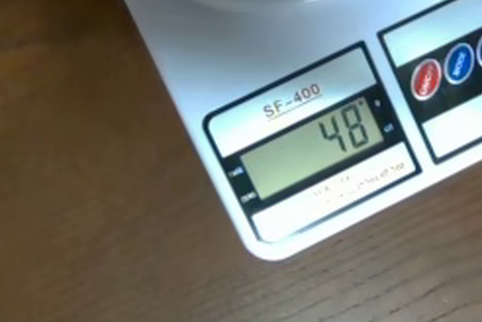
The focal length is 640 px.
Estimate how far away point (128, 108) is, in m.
0.254
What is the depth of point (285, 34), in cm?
23.6
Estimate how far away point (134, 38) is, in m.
0.255
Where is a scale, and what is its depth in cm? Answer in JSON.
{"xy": [357, 30], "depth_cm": 23.9}
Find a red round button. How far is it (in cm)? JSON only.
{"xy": [426, 77], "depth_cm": 24.3}
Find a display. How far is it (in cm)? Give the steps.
Pixel: (336, 136)
Opposite edges: (251, 176), (373, 118)
Apparent span = √((373 - 251)² + (176 - 118)²) = 135 px
Physical span ≈ 5.1 cm
Distance = focal length × physical span / apparent span = 640 × 5.1 / 135 = 24.2 cm
